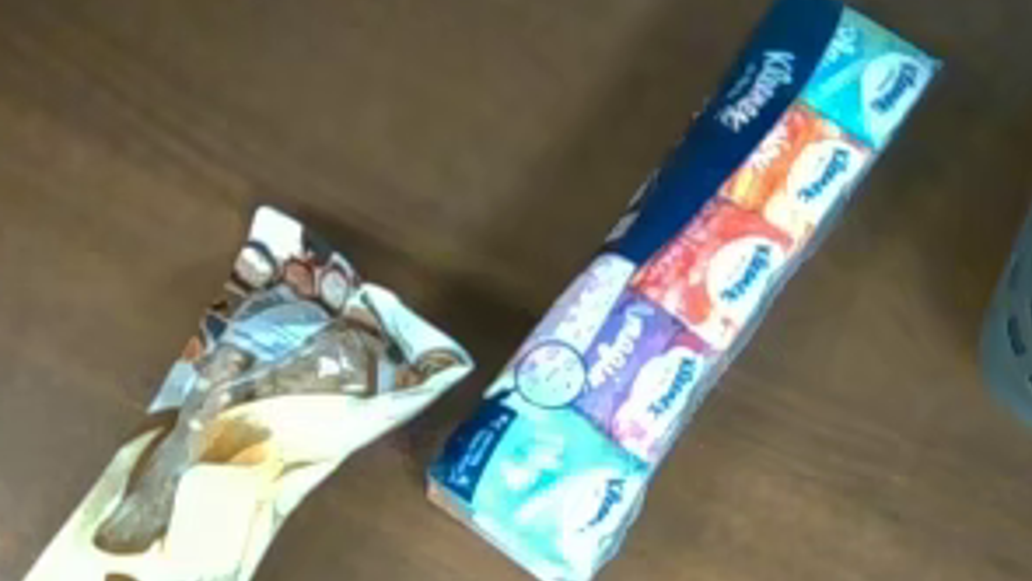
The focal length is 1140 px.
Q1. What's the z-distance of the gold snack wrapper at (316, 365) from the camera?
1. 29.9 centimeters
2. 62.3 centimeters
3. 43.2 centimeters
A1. 3

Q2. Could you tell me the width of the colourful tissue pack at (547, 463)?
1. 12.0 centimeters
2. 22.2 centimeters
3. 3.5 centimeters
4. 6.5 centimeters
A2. 4

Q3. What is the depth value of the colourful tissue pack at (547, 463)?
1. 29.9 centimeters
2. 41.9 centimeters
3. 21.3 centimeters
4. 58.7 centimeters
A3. 2

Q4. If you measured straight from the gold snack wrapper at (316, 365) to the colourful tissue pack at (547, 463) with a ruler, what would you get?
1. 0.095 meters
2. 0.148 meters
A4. 1

